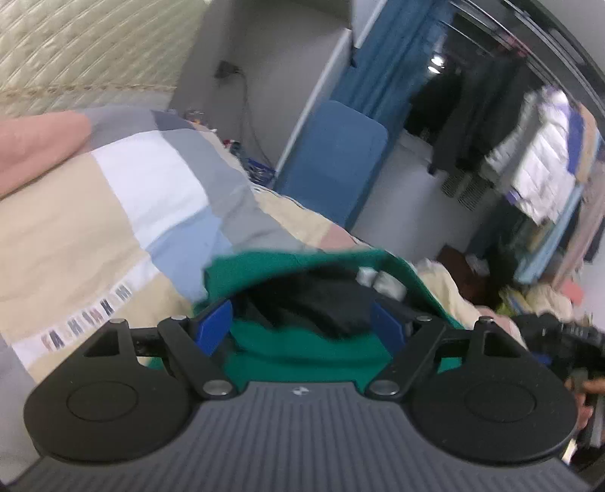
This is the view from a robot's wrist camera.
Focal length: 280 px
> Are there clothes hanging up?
Yes, on the right.
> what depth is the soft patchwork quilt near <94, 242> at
0.9 ft.
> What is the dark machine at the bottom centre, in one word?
Gripper
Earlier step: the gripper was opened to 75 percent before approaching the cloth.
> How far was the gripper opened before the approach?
It was opened to 75 percent.
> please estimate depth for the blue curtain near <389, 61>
6.5 ft.
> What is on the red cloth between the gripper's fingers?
The cloth between the fingers is green and black, not red.
